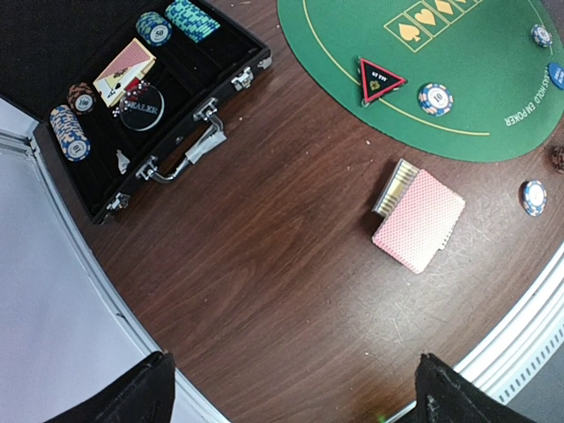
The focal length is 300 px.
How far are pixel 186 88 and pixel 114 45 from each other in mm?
159

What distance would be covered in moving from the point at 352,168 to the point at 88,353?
0.408m

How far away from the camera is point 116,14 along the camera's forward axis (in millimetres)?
298

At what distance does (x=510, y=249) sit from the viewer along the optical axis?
306 millimetres

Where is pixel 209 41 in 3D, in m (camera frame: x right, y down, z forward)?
(-0.102, -0.226, 0.320)

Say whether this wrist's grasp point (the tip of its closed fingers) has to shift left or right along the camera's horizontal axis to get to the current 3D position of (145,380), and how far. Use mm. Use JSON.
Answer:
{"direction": "left", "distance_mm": 46}

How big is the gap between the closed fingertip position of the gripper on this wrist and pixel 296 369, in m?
0.265

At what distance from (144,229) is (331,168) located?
242mm

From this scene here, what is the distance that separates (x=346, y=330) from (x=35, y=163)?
1.945 feet

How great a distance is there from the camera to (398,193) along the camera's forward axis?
0.987 ft

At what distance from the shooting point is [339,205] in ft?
1.072

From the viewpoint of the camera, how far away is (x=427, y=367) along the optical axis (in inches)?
3.27

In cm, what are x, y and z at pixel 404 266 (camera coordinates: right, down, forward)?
(13.1, 5.3, 31.9)

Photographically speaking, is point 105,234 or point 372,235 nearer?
point 372,235

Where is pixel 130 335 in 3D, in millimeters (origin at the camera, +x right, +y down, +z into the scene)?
(-241, 174, 383)

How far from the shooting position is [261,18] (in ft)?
1.121

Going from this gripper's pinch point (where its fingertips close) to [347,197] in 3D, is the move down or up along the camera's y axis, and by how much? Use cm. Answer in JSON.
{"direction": "up", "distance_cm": 7.8}

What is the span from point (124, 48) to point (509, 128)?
21.45 inches

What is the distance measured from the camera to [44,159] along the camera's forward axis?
1.208 ft

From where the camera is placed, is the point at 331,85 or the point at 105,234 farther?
the point at 105,234

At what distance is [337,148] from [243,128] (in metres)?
0.114

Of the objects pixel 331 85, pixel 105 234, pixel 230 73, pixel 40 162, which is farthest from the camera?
pixel 40 162

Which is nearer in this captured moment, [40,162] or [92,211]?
[92,211]

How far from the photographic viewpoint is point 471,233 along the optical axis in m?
0.312

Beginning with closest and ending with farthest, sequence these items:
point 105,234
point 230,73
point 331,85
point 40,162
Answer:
point 230,73 < point 331,85 < point 105,234 < point 40,162

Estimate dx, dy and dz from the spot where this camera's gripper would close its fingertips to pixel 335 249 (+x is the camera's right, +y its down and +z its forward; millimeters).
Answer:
(50, -20, 233)

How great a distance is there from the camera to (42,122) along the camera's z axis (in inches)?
12.90
